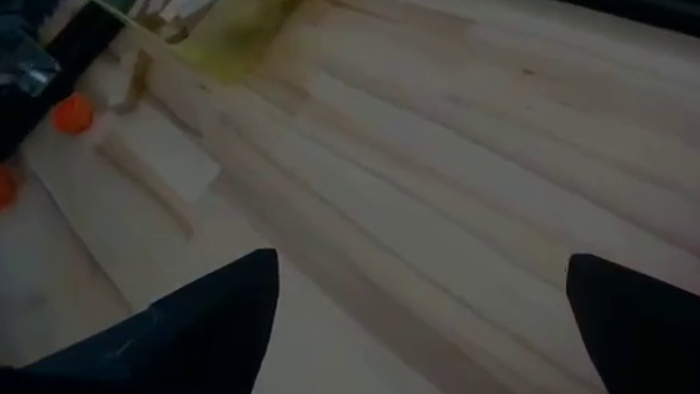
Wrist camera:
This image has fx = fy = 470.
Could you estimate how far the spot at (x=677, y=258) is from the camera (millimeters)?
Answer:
Estimated at 241 mm.
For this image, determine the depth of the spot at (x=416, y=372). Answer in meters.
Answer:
Depth: 0.278 m.
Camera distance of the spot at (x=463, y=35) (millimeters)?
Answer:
The camera is 366 mm from the spot at (x=463, y=35).
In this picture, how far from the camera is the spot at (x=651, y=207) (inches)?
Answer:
It's roughly 10.1 in from the lens.
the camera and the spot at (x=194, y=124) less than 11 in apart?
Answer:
No
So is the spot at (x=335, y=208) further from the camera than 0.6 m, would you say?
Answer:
No
